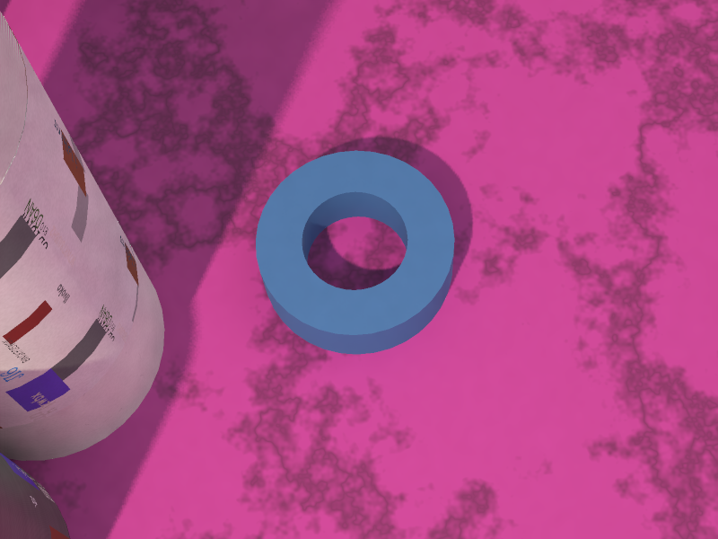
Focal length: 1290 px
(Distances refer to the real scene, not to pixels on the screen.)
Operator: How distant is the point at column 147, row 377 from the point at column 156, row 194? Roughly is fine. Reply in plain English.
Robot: Measured in 3D, the distance from the point at column 156, row 194 to the point at column 147, row 377 is 6 centimeters.
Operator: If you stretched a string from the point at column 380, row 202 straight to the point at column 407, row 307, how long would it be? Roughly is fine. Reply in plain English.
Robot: Going straight from the point at column 380, row 202 to the point at column 407, row 307 covers 4 centimeters.
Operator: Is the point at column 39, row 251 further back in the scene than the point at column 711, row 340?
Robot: No.
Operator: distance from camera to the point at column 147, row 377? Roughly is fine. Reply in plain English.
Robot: In this image, the depth of the point at column 147, row 377 is roughly 39 centimeters.
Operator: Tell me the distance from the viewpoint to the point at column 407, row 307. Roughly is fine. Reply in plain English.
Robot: The camera sees the point at column 407, row 307 at a depth of 38 centimeters.
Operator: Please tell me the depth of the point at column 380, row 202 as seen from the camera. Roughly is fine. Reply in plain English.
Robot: In this image, the depth of the point at column 380, row 202 is roughly 40 centimeters.
